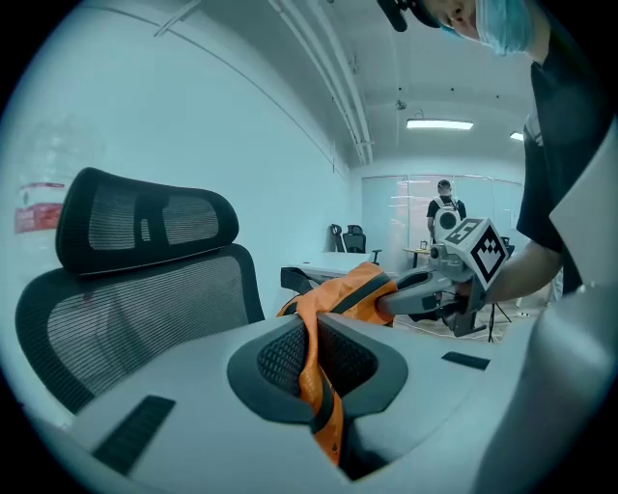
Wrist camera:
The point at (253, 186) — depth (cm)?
91 centimetres
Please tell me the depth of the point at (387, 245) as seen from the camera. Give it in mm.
3348 millimetres
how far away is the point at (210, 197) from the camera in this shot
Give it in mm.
324 millimetres
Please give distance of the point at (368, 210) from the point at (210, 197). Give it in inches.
144 inches
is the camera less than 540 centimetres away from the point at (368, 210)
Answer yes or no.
yes
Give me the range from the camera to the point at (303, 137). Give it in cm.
144 centimetres
